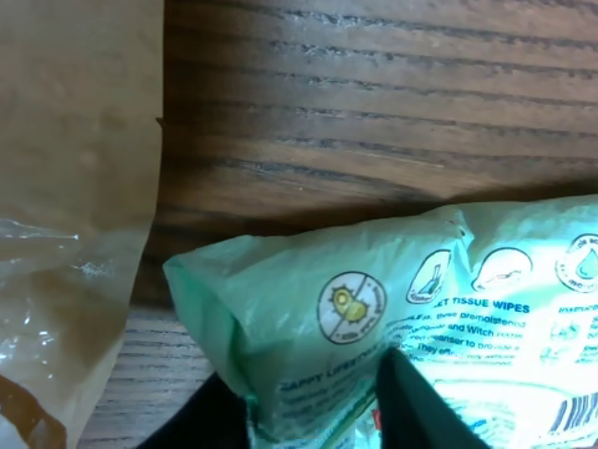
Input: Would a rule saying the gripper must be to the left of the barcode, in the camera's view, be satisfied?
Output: Yes
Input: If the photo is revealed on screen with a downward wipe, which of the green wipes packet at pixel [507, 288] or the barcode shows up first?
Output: The green wipes packet
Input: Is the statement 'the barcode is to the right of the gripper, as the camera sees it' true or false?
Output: True
